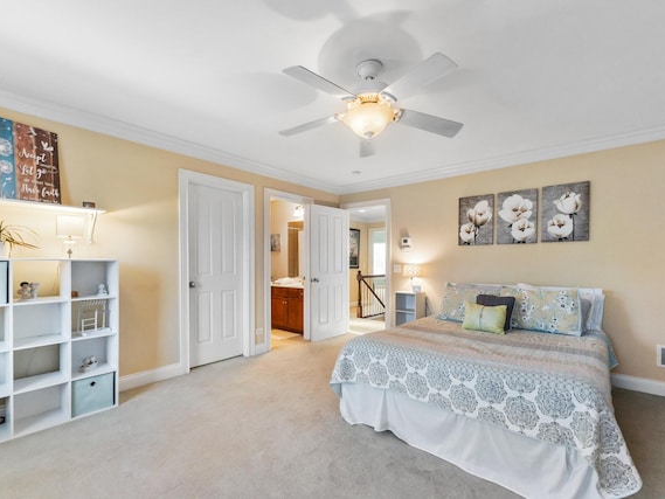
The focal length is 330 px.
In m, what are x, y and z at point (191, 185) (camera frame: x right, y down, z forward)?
(-1.59, -0.72, 3.71)

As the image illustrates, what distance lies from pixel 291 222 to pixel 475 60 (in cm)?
501

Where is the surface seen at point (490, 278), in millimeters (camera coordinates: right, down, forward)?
(1933, 359, 4033)

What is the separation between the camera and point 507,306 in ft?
10.1

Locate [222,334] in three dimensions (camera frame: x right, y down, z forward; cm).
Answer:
(-134, 104, 403)

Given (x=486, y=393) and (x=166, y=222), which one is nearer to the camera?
(x=486, y=393)

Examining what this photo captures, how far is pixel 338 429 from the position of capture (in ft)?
8.03

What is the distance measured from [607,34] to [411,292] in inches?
132

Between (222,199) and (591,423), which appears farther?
(222,199)

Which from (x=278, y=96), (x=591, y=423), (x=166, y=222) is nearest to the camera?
(x=591, y=423)

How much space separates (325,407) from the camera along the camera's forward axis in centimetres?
280

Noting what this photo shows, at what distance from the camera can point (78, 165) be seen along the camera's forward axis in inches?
112

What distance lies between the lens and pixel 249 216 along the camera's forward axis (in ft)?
13.8

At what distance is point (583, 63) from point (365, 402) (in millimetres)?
2714

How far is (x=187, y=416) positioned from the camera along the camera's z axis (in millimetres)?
2627

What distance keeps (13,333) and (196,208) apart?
1.91 metres

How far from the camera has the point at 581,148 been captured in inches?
135

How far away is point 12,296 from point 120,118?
166 cm

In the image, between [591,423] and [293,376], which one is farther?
[293,376]

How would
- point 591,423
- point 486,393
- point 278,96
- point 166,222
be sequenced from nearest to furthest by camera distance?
point 591,423 → point 486,393 → point 278,96 → point 166,222

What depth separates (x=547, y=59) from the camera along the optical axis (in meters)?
2.01

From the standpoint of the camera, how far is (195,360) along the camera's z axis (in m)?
3.76

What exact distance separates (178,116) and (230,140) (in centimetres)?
65
